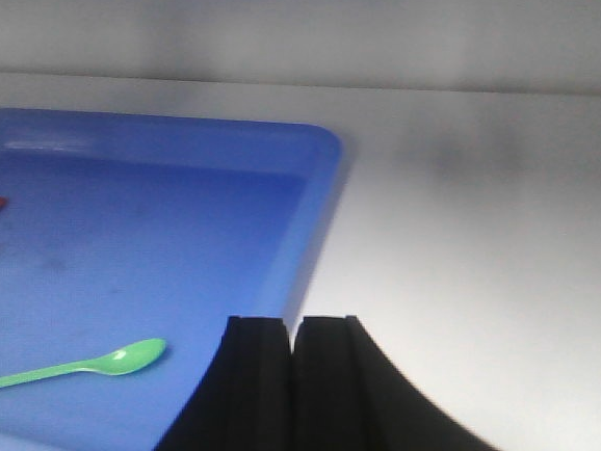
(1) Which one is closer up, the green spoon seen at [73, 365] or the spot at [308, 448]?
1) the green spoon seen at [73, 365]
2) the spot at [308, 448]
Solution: 2
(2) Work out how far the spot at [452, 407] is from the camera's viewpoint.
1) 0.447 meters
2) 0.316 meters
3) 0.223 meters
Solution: 3
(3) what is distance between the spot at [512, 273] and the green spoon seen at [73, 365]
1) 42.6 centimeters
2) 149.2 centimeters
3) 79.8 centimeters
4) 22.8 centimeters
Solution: 4
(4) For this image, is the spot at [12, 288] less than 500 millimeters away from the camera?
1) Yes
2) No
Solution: 1
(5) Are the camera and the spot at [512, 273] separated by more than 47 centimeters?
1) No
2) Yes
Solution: 1
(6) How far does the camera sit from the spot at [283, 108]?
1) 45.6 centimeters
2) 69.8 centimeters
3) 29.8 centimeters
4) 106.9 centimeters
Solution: 1
